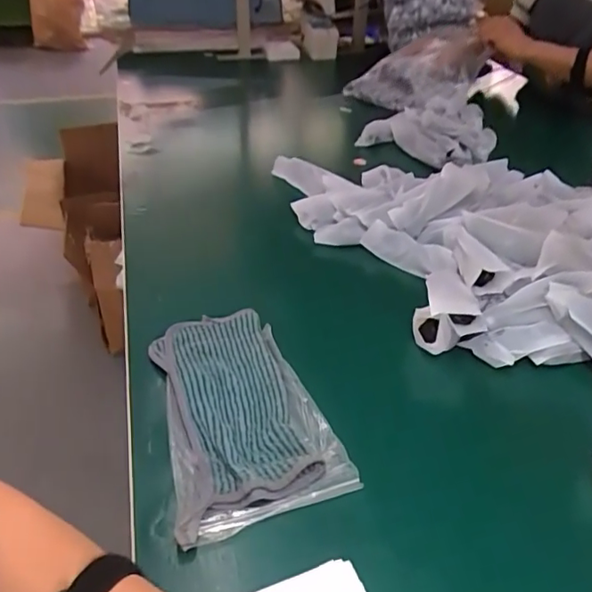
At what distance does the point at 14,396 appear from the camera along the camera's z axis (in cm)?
246.5

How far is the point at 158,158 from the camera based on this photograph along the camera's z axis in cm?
95.9

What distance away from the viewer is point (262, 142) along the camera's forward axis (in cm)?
137.0

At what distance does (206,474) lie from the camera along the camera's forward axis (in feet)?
1.464

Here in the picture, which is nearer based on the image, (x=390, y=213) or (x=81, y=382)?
(x=390, y=213)

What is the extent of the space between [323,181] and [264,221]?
0.110 m

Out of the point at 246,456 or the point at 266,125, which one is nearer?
the point at 246,456

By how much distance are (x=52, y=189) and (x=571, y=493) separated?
1531 millimetres

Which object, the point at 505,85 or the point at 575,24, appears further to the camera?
the point at 505,85

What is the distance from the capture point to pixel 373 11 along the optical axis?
4.533 ft

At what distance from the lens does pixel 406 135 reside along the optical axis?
0.981m

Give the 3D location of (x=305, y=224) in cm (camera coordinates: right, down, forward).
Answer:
(1.3, -10.2, 76.4)

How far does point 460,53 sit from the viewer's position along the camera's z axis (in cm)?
111.1

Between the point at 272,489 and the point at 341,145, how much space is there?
1.042m

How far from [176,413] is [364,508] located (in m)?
0.186

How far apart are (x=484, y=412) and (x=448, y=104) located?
697mm

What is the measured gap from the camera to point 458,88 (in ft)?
3.749

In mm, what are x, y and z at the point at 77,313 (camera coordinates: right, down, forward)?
(-895, 71, 2202)

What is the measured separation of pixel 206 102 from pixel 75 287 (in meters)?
1.204

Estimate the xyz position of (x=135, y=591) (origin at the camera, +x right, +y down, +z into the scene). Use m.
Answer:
(-0.091, 0.169, 0.307)

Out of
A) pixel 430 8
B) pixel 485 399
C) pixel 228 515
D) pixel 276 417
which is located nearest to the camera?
pixel 228 515

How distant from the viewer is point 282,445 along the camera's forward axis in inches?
18.38

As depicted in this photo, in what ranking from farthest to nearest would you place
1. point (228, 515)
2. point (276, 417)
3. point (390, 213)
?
point (390, 213) → point (276, 417) → point (228, 515)
